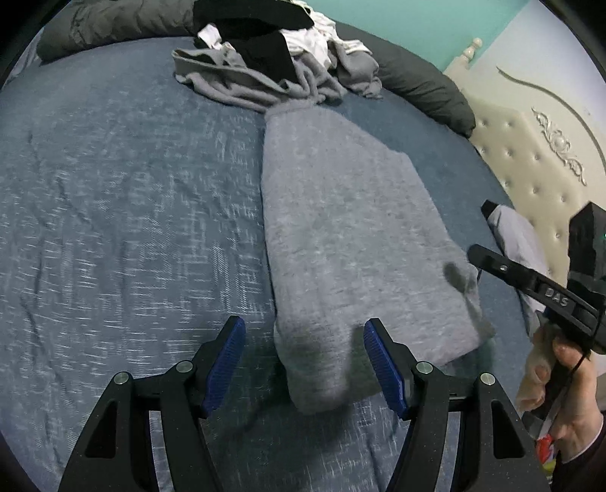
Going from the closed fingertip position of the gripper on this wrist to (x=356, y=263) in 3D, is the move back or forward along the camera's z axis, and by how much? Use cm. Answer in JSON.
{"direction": "forward", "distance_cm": 3.0}

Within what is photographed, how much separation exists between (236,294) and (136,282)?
0.076 m

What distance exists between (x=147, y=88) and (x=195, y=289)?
31.6cm

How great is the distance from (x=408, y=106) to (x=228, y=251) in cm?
81.9

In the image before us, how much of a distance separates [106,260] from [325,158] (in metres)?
0.217

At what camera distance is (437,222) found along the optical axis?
0.251 m

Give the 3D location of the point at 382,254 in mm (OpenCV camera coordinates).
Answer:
(62, -2, 176)

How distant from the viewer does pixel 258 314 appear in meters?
0.166

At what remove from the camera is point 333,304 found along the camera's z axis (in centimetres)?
14.1

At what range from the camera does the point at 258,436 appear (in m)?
0.125

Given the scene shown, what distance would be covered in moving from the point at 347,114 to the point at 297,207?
33.3cm

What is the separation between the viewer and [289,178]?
0.636 ft

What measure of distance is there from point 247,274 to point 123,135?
8.36 inches

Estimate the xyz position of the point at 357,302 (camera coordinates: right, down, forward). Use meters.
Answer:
(0.034, 0.029, 0.142)

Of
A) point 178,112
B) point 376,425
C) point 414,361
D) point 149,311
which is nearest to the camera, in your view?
point 414,361

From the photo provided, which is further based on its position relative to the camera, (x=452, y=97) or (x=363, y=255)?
(x=452, y=97)

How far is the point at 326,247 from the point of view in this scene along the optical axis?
0.164m

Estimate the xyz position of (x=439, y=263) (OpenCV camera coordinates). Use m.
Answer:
(0.133, 0.007, 0.200)

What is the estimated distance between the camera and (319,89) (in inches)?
13.69

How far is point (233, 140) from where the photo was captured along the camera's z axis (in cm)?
22.7

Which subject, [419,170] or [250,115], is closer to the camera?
[250,115]

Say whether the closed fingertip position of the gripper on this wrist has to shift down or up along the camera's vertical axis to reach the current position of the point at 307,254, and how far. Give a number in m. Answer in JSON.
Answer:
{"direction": "up", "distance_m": 0.036}

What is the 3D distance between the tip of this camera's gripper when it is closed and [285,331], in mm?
20

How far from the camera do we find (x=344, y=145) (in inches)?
9.48

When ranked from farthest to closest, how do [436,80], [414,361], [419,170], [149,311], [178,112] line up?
[436,80], [419,170], [178,112], [149,311], [414,361]

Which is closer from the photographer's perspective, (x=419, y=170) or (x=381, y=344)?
(x=381, y=344)

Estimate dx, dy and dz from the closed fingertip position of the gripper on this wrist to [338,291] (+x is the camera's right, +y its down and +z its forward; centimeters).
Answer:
(2.2, -1.3, 1.5)
